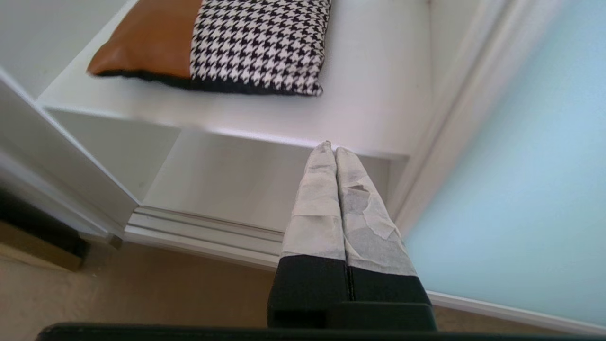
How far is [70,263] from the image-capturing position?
97.0cm

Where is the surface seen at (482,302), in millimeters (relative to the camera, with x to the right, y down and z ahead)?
(485, 358, 822)

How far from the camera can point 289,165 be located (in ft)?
3.645

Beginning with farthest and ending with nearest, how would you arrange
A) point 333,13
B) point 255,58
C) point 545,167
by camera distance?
point 333,13 > point 255,58 > point 545,167

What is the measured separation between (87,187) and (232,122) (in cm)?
53.4

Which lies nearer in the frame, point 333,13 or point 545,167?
point 545,167

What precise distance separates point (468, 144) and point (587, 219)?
0.813 feet

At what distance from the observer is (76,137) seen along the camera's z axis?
28.49 inches

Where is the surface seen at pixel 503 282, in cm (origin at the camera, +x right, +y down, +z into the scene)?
(44.7, 25.0, 67.7)

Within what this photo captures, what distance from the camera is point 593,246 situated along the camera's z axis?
479 millimetres

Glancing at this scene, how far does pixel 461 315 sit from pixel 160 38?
1035 millimetres

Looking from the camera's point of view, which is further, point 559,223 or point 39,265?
point 39,265

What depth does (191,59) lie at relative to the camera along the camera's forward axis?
53.9cm

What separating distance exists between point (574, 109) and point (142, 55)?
0.623 metres

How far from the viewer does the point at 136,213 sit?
1023mm

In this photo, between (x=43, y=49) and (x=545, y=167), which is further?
(x=43, y=49)

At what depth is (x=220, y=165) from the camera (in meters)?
1.114

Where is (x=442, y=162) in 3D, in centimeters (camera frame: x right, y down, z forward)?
(17.3, -1.1, 38.3)

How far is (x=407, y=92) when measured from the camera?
594 millimetres

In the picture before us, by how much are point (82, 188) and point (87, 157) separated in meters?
0.086

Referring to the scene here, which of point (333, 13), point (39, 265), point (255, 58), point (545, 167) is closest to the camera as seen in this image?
point (545, 167)

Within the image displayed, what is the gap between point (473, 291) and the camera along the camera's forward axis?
776mm

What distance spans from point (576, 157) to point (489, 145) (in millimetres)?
94
